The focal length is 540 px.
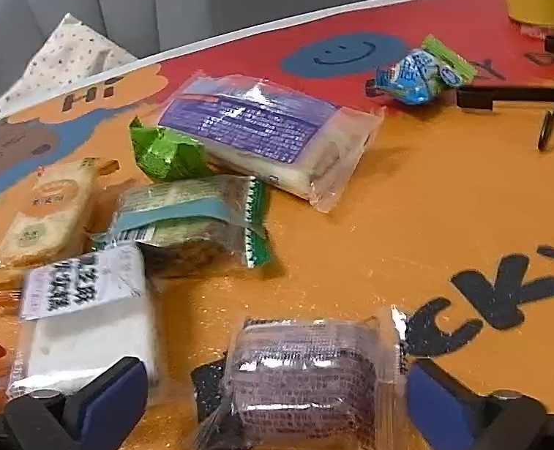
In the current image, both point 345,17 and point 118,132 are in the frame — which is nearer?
point 118,132

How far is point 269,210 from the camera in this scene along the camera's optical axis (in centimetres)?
25.3

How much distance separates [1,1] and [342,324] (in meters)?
1.02

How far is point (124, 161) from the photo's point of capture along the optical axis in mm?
328

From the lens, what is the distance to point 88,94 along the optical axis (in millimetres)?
455

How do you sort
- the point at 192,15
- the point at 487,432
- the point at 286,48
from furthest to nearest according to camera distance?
the point at 192,15
the point at 286,48
the point at 487,432

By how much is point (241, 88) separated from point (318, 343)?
0.17m

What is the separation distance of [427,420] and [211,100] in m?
0.22

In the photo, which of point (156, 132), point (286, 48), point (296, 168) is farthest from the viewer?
point (286, 48)

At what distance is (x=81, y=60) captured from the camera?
36.29 inches

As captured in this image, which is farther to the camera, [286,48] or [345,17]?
[345,17]

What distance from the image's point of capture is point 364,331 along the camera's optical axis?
155 mm

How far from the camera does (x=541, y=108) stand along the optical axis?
279 mm

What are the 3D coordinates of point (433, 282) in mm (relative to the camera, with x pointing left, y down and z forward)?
(-58, 21, 197)

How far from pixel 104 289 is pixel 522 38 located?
13.74 inches

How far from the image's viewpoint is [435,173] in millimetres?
251

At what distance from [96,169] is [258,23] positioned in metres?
1.75

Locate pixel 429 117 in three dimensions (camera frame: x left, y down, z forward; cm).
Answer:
(-8.4, -6.0, 29.3)

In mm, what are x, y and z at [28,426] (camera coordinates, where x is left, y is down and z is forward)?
(40, 32, 77)

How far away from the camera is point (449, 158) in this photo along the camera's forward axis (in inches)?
10.17

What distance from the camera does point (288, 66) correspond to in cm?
39.7

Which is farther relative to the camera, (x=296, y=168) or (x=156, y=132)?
(x=156, y=132)

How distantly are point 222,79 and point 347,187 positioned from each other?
0.318ft
